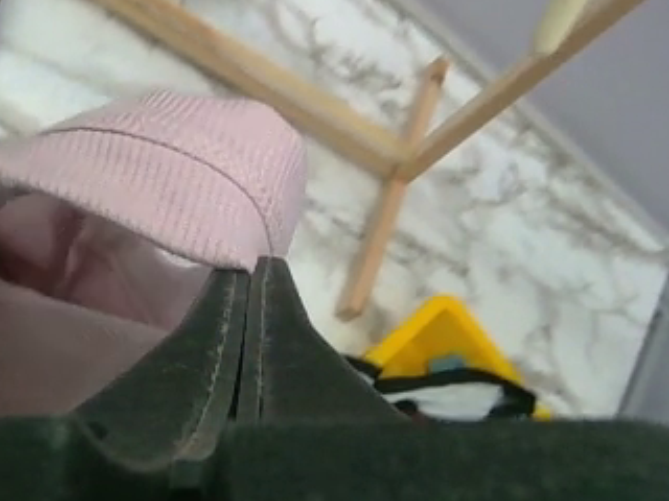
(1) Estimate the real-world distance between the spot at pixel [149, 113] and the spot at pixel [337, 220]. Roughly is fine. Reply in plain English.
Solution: The distance from the spot at pixel [149, 113] to the spot at pixel [337, 220] is 505 mm.
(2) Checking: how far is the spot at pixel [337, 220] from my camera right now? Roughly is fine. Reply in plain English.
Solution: As far as I can tell, the spot at pixel [337, 220] is 652 mm from the camera.
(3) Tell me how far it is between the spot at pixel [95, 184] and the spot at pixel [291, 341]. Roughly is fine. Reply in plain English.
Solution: The spot at pixel [95, 184] and the spot at pixel [291, 341] sit about 50 mm from each other.
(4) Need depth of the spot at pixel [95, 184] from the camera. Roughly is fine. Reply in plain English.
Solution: The spot at pixel [95, 184] is at a depth of 132 mm.
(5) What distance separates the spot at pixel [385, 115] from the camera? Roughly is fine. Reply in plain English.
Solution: The distance between the lens and the spot at pixel [385, 115] is 715 mm.
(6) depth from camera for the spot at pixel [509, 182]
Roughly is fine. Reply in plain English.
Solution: From where the picture was taken, the spot at pixel [509, 182] is about 751 mm away.
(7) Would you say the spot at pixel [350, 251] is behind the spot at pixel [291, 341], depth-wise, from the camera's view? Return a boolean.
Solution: true
